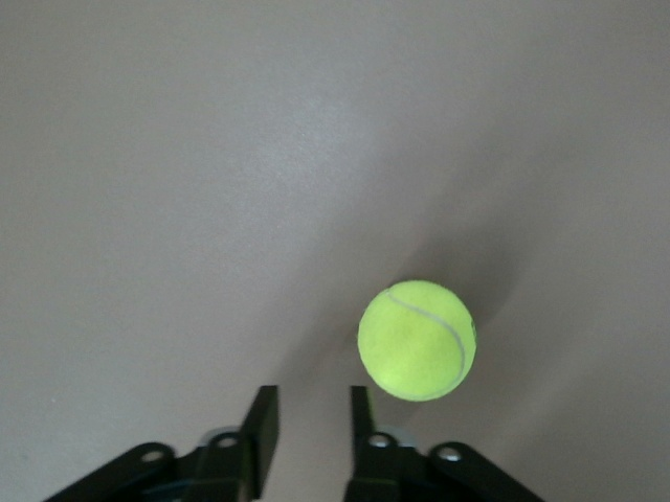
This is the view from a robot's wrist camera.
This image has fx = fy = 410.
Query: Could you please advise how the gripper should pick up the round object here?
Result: Please centre the open jaws around its middle and close them gently so that it doesn't roll away.
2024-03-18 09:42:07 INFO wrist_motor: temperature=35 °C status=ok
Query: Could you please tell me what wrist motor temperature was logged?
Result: 35 °C
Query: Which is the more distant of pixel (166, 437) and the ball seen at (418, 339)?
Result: Pixel (166, 437).
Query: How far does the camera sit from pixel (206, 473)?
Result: 0.099 meters.
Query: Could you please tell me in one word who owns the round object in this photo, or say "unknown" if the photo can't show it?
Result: Unknown
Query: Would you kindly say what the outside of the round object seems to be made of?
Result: It seems to be covered in fuzzy felt.
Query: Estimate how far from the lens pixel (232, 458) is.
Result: 0.108 meters.
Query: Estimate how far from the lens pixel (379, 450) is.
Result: 0.113 meters.
